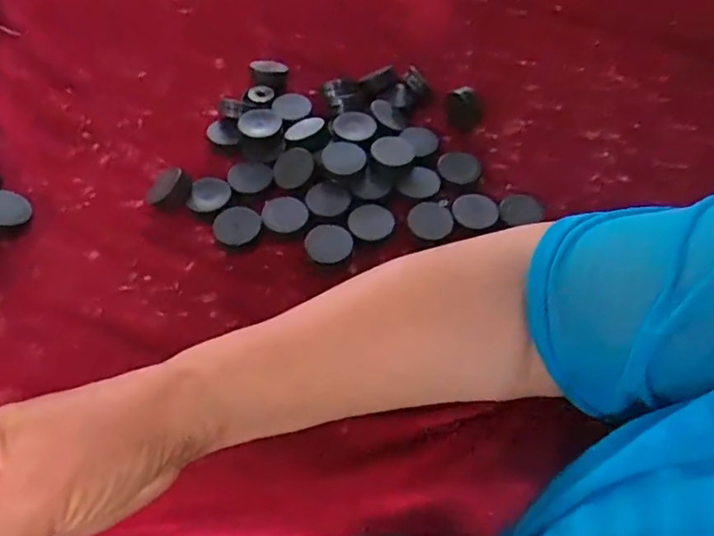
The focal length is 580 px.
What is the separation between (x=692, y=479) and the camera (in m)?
0.219

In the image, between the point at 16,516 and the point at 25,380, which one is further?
the point at 25,380

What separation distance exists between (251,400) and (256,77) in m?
0.330

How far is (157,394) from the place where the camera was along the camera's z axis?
240 mm

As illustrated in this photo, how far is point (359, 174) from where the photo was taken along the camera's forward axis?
1.393 ft

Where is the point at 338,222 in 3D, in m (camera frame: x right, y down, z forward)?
(-0.013, -0.032, 0.408)

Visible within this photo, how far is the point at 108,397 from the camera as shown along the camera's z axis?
0.237m

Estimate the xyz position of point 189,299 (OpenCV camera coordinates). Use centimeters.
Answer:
(-11.0, 2.1, 38.2)

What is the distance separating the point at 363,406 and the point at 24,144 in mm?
350

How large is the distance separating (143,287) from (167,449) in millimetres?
175

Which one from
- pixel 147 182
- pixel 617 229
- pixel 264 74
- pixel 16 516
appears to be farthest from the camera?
pixel 264 74

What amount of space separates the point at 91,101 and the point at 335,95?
207 mm

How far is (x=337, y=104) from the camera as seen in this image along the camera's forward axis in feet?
1.519

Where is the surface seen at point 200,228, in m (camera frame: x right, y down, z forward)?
(-0.110, -0.028, 0.411)

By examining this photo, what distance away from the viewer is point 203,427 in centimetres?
24.7

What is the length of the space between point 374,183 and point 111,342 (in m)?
0.207

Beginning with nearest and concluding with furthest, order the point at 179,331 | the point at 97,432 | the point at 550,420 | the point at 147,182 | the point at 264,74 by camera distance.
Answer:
the point at 97,432, the point at 550,420, the point at 179,331, the point at 147,182, the point at 264,74

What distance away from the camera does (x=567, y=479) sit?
0.277m

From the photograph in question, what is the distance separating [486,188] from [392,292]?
0.169 m

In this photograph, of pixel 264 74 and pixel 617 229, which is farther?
pixel 264 74

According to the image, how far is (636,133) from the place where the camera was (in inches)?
18.71

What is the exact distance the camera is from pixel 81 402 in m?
0.231

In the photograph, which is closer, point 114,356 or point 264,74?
point 114,356
